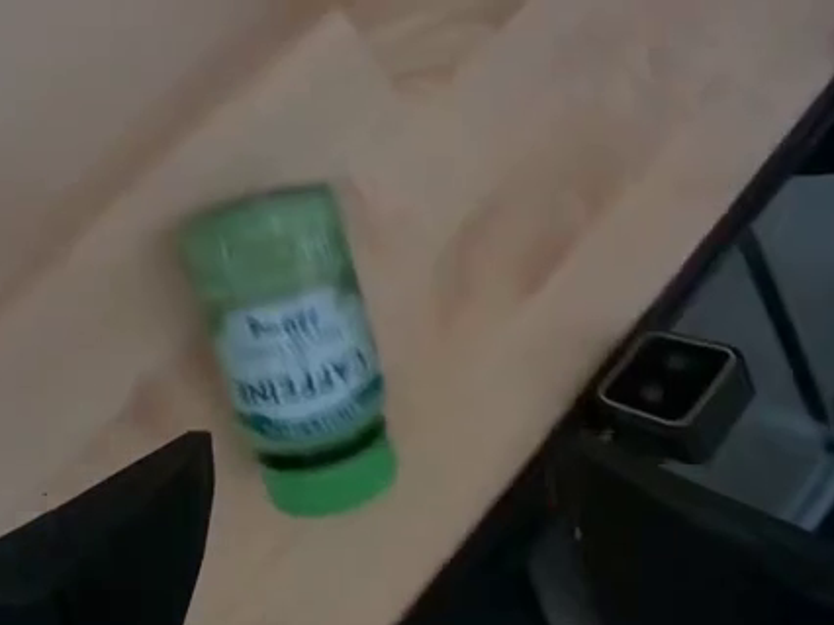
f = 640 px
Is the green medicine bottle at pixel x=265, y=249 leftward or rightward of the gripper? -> left
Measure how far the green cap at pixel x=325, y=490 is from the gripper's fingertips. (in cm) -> 9.0
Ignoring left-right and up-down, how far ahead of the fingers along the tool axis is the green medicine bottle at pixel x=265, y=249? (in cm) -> 7.2
